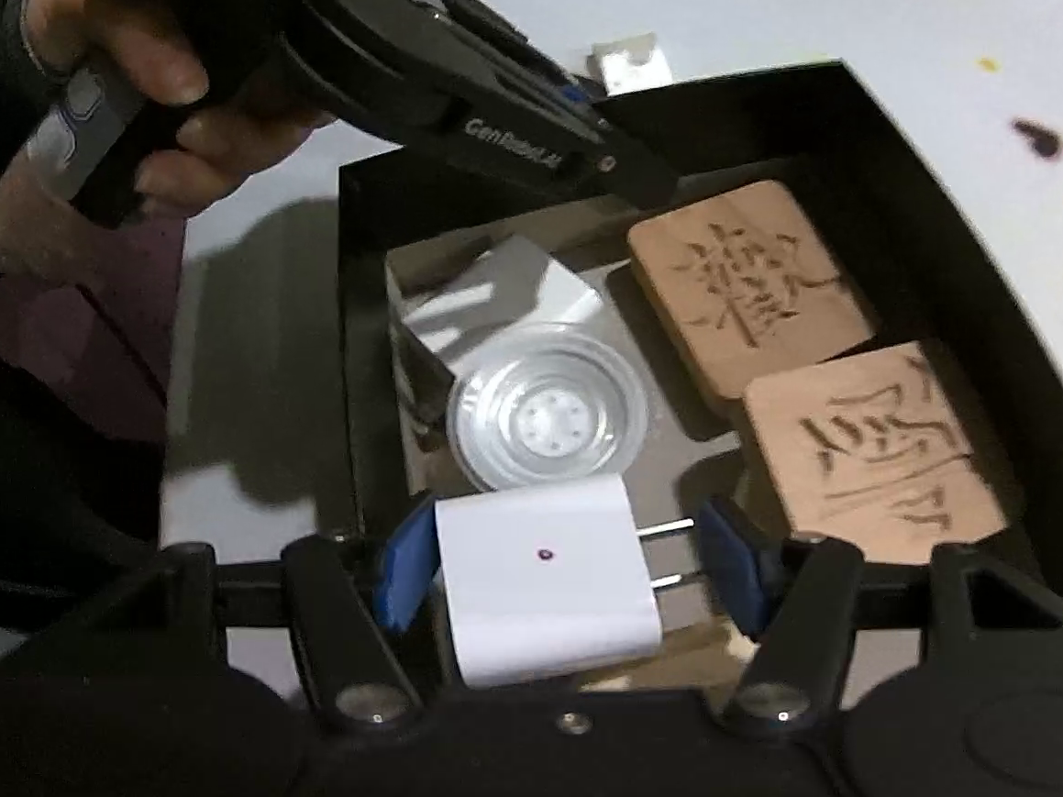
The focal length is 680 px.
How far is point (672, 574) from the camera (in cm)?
19.2
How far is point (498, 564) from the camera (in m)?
0.12
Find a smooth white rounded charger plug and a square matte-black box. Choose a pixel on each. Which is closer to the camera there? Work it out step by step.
Smooth white rounded charger plug: at (546, 582), depth: about 11.7 cm
Square matte-black box: at (938, 260), depth: about 18.7 cm
Depths: 11.7 < 18.7
Answer: smooth white rounded charger plug
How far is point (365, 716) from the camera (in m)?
0.05
